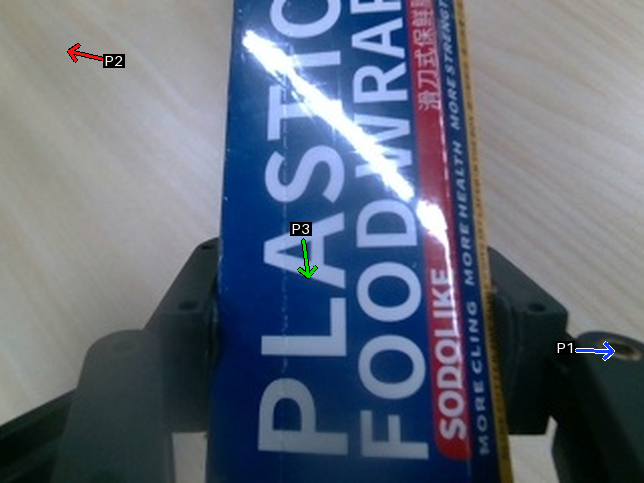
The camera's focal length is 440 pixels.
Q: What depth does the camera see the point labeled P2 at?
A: ~20.7 centimeters.
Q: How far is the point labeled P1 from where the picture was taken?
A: ~6.4 centimeters.
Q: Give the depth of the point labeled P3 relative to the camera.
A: ~6.6 centimeters.
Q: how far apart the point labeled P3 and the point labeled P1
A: ~4.4 centimeters.
